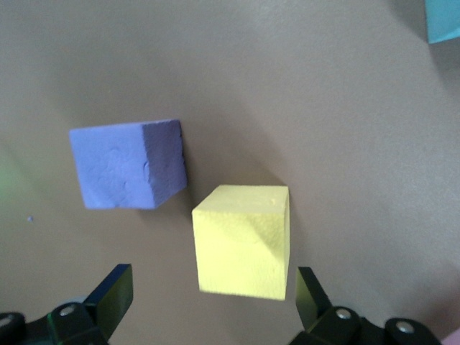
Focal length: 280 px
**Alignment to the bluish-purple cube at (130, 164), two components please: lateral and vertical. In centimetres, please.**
Left 6 centimeters, up 7 centimeters.

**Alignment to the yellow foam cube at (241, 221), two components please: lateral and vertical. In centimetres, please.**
Right 2 centimeters, up 3 centimeters.

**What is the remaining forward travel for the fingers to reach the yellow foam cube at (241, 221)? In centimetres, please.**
1 centimeter.

